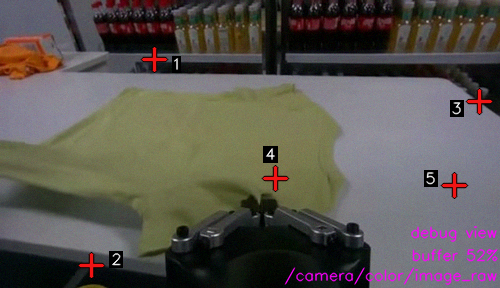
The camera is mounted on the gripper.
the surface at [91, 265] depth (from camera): 27.2 centimeters
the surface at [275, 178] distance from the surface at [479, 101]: 121.8 centimeters
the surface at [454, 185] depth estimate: 33.1 centimeters
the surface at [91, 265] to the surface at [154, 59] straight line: 119.7 centimeters
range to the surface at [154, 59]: 128.0 centimeters
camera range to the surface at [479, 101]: 108.6 centimeters
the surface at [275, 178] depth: 34.9 centimeters
